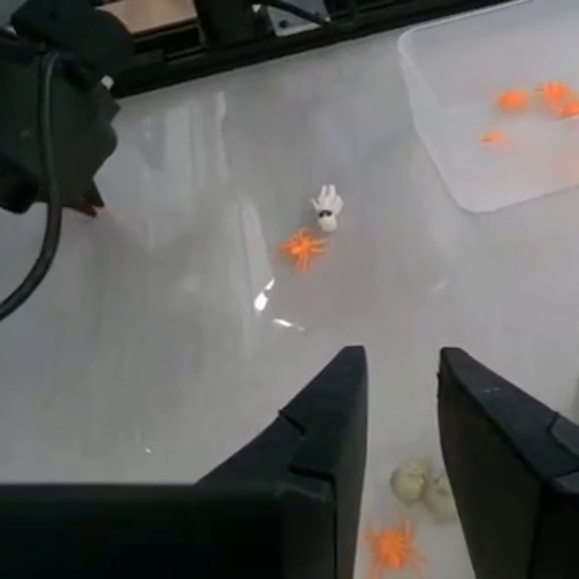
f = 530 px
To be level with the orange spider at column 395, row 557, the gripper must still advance 8.2cm.
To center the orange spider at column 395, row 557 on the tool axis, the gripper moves 0.4cm to the right and 14.1cm down.
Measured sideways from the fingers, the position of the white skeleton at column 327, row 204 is 3.4cm to the left.
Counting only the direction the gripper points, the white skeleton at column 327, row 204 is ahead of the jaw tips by 25.1cm.
